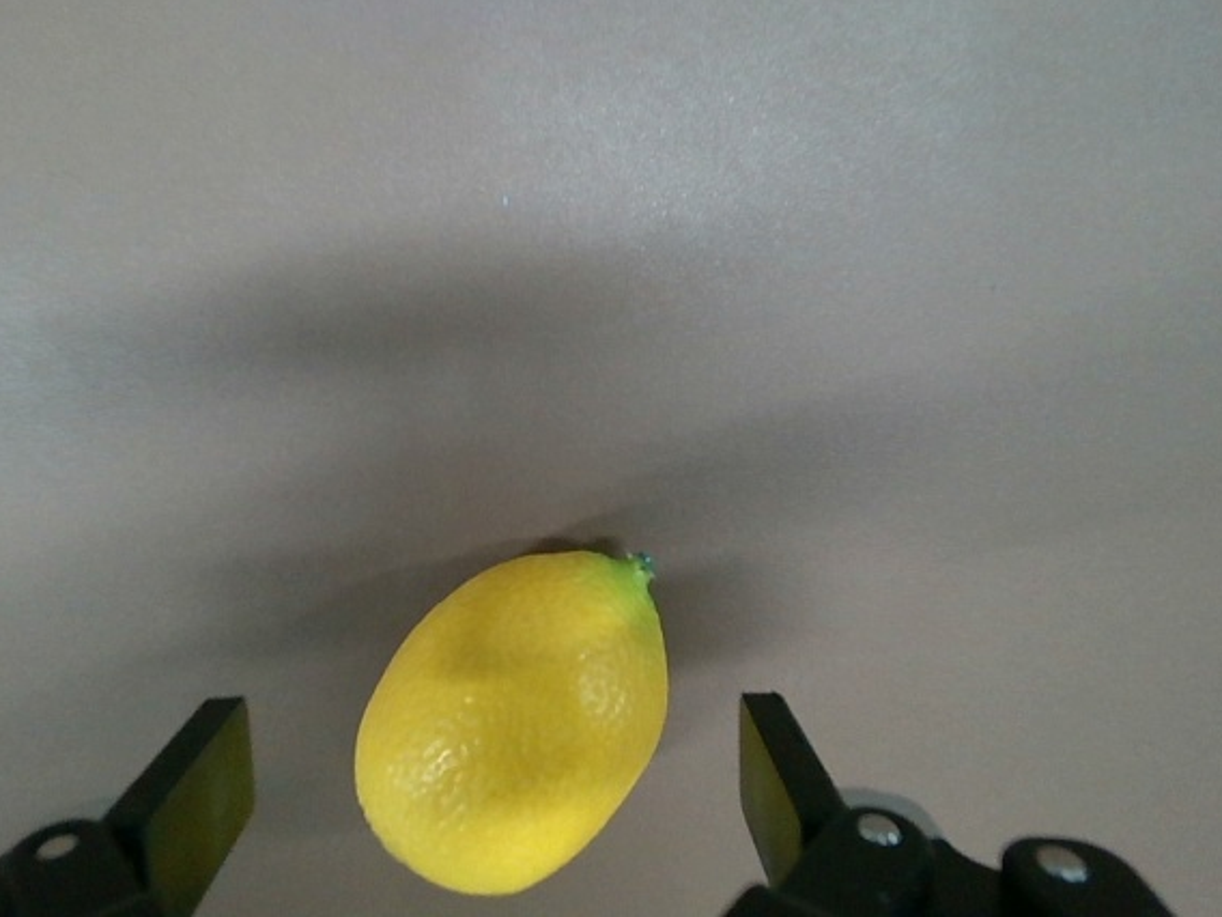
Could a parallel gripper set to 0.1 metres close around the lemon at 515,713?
yes

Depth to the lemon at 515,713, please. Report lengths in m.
0.180 metres, roughly.

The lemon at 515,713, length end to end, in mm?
My estimate is 89 millimetres.

